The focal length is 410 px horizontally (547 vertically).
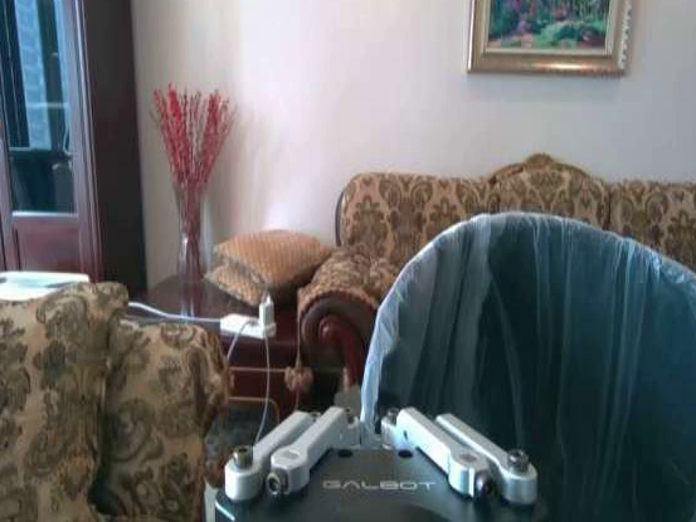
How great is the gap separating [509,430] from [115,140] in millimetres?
2245

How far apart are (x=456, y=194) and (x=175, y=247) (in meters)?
1.554

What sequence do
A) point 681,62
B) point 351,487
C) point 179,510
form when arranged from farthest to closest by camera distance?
point 681,62, point 179,510, point 351,487

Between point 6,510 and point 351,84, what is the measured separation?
1902 millimetres

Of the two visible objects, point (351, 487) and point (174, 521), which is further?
point (174, 521)

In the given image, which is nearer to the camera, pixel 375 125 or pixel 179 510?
pixel 179 510

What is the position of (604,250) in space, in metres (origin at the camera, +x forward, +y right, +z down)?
(0.240, 0.151, -0.005)

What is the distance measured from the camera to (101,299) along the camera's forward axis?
89.3 centimetres

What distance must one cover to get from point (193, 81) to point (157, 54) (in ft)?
0.711

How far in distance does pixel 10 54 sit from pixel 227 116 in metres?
0.962

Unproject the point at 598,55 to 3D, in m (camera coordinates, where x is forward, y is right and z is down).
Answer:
(2.106, 1.291, -0.794)

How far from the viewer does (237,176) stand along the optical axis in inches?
88.93

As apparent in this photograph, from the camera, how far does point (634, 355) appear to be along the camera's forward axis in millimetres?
237

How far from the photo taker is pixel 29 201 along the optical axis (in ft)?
6.343

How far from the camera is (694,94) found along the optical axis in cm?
211.6

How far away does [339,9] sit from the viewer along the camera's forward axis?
2138 mm

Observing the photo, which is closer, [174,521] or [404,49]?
[174,521]

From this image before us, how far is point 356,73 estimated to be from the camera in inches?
85.52

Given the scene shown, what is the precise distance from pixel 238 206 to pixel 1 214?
1.088 metres

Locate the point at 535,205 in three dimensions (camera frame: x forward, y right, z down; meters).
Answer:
(1.818, 0.835, -0.186)

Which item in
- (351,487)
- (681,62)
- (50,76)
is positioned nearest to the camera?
(351,487)

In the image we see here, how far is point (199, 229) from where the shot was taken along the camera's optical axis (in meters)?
2.117

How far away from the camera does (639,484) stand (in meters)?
0.242
